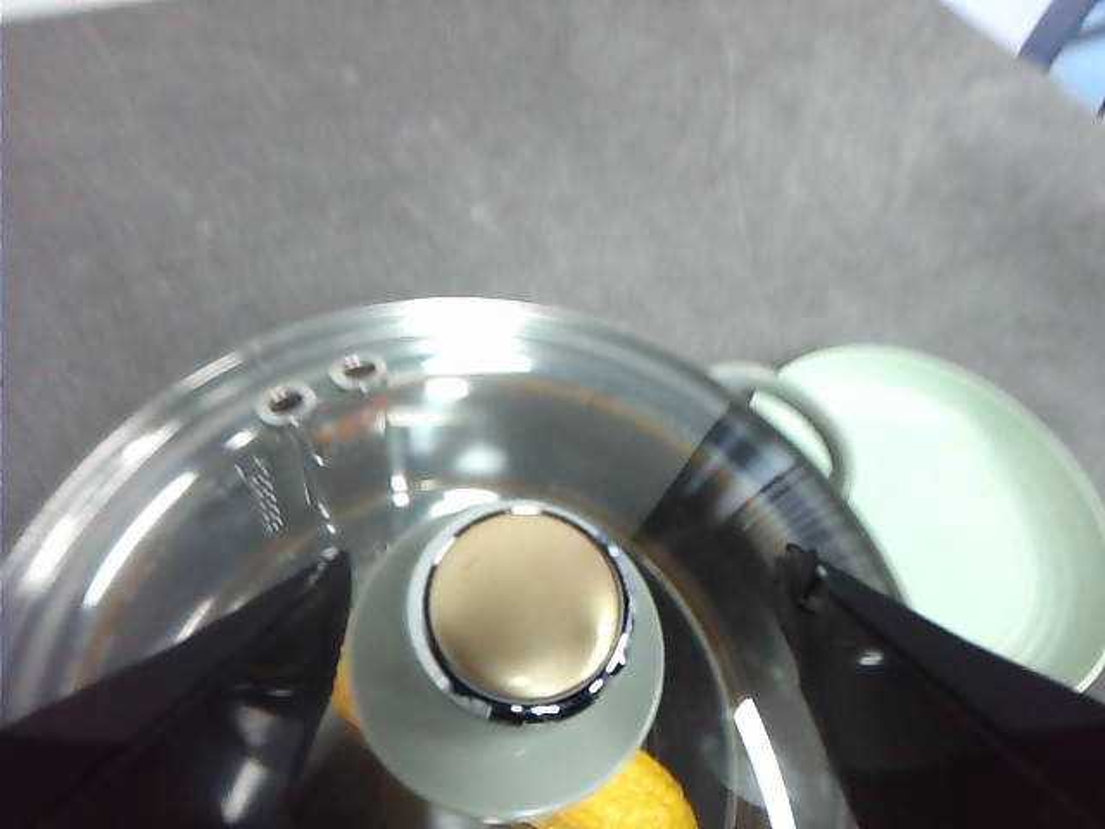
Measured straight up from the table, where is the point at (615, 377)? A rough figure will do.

It's 0.13 m up.

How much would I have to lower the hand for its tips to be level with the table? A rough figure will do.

The tips are 0.22 m up.

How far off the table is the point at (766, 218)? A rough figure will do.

Its height is 0.00 m.

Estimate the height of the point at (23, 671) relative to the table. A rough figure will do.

Its height is 0.13 m.

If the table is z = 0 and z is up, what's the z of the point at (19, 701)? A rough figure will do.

It's 0.13 m up.

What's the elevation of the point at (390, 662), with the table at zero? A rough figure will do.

It's 0.17 m up.

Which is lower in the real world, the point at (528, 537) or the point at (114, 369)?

It's the point at (114, 369).

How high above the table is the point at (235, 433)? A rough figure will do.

It's 0.13 m up.

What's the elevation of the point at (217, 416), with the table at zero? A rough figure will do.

Its height is 0.14 m.

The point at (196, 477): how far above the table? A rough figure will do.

Its height is 0.13 m.

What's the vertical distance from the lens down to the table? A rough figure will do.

It's 0.35 m up.

